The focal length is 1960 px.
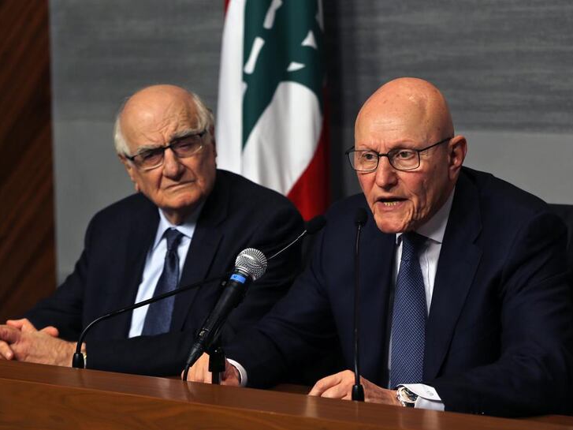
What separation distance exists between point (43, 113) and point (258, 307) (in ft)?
13.7

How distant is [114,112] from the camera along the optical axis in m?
9.99

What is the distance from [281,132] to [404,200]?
2.98 meters

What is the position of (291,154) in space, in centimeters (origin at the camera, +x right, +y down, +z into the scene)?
(2, -26, 827)

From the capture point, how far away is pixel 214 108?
31.2ft

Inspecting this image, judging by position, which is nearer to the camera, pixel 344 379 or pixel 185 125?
pixel 344 379

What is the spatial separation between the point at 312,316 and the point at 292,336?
0.09 metres

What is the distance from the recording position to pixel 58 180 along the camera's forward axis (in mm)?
10400

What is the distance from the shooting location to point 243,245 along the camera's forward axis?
6531 mm

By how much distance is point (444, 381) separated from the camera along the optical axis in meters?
4.62

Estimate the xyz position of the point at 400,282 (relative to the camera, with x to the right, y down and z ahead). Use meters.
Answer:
(0.32, 0.19, 5.51)

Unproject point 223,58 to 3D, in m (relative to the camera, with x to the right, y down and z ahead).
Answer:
(-0.27, -0.67, 8.39)

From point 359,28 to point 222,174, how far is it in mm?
1901

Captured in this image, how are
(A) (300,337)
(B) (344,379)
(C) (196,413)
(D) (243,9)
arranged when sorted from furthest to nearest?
(D) (243,9)
(A) (300,337)
(B) (344,379)
(C) (196,413)

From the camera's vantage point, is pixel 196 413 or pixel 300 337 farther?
pixel 300 337

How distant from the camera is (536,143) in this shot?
26.1 feet

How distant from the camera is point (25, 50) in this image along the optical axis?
9.94 m

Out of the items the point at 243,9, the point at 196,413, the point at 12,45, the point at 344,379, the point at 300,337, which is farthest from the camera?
the point at 12,45

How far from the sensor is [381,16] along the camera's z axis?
335 inches

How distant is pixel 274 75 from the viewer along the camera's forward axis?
26.9ft

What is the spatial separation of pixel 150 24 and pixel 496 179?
4250mm

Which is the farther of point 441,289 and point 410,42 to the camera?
point 410,42

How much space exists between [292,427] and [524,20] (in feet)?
15.2
